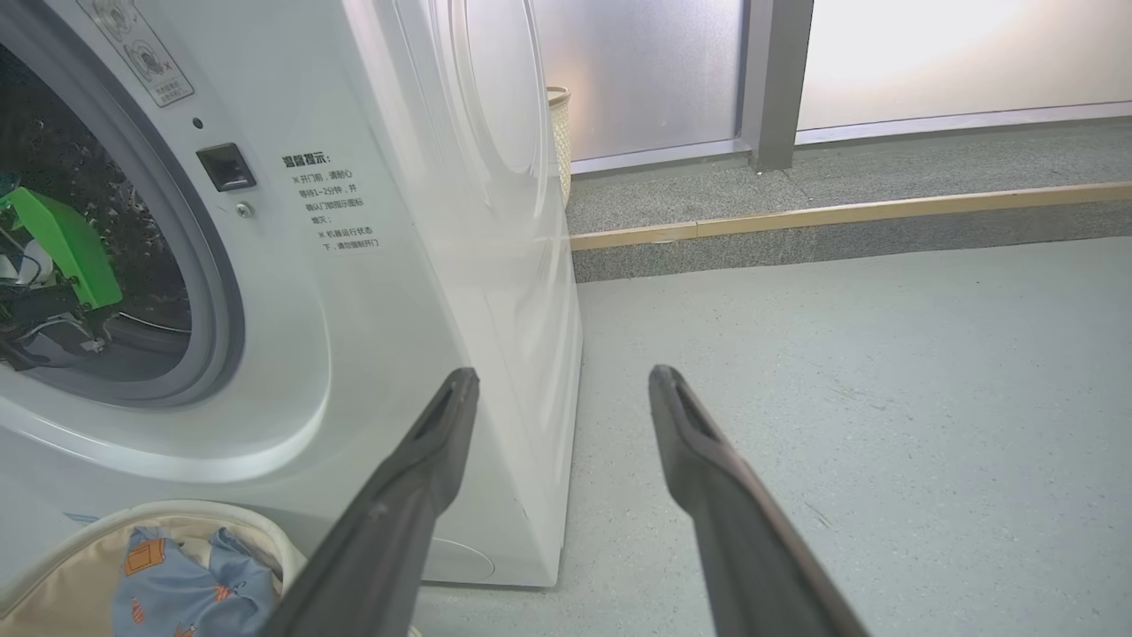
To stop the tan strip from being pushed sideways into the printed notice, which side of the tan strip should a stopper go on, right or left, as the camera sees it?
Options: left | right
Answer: left
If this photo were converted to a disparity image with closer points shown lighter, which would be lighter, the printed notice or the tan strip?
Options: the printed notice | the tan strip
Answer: the printed notice
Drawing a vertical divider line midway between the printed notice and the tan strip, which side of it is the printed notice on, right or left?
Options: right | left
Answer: left
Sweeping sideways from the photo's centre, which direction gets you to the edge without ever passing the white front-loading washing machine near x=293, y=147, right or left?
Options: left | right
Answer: right
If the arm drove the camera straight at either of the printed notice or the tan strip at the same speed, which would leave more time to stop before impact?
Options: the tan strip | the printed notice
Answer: the tan strip
